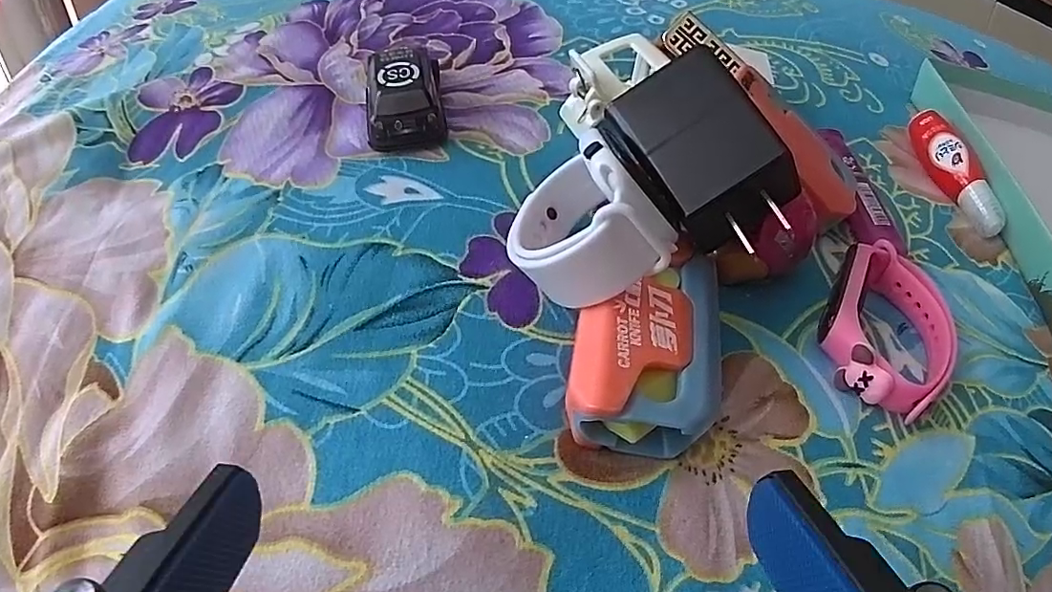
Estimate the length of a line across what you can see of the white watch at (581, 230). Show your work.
Physical span ≈ 3.9 cm
Opposite edges: (526, 275), (638, 185)
Span in the image = √((638 - 526)² + (275 - 185)²) = 144 px
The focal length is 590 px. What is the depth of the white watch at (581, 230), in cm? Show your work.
Distance = focal length × physical span / span in the image = 590 × 3.9 / 144 = 16.0 cm
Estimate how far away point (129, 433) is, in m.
0.151
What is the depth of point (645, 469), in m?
0.148
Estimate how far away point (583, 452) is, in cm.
15.1
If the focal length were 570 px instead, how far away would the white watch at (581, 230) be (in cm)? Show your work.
Distance = focal length × physical span / span in the image = 570 × 3.9 / 144 = 15.4 cm
